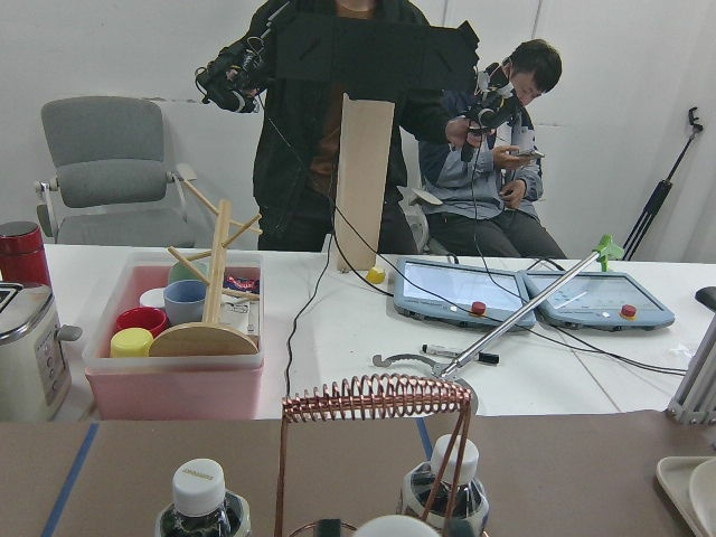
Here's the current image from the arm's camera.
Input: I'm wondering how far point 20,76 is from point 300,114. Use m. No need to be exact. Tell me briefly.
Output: They're about 1.5 m apart.
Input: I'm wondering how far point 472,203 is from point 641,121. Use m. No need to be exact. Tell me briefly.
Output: They're about 1.2 m apart.
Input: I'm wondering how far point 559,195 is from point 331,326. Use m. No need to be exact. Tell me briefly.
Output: They're about 2.1 m apart.
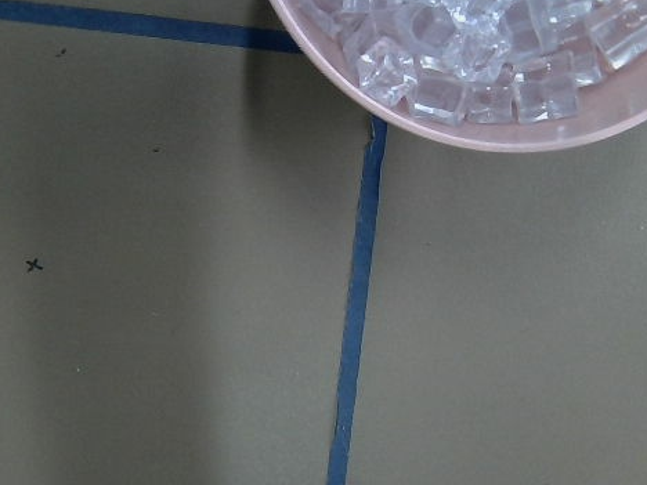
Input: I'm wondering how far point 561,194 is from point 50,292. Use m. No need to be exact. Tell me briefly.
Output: They're about 0.3 m apart.
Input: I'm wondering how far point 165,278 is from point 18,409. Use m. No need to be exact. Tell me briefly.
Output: They're about 0.1 m apart.
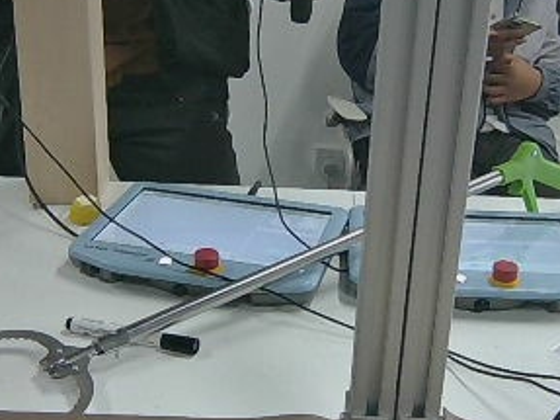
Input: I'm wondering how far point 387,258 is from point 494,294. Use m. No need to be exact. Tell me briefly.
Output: They're about 0.5 m apart.
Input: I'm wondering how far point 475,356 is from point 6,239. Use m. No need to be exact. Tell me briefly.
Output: They're about 0.6 m apart.
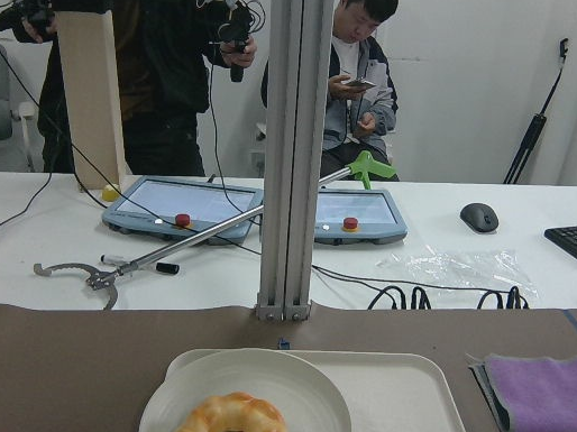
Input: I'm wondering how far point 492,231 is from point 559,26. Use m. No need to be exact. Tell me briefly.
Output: They're about 1.8 m apart.
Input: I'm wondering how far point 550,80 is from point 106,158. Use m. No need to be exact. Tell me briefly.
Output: They're about 2.3 m apart.
